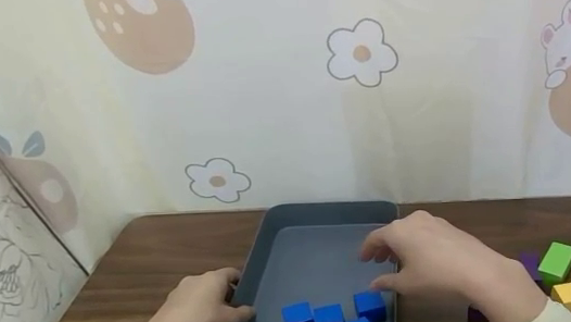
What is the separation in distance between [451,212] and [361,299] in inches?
9.23

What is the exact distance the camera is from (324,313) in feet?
1.78

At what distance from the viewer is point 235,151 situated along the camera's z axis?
2.430 ft

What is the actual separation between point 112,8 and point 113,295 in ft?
1.23

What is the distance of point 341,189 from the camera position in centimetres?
74.9

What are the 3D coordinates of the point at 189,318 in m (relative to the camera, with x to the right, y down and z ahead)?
(-0.089, 0.163, 0.491)

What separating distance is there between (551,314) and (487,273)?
6.0 cm

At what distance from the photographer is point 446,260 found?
388 millimetres

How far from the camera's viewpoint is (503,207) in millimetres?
682

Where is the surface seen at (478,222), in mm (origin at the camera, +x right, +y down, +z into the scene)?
(260, 90, 654)

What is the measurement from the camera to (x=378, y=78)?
2.109ft

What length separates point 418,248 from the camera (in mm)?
414

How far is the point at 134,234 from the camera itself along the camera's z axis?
803mm

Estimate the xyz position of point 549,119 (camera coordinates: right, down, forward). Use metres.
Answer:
(0.352, -0.067, 0.642)

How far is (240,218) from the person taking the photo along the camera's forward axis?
2.592ft
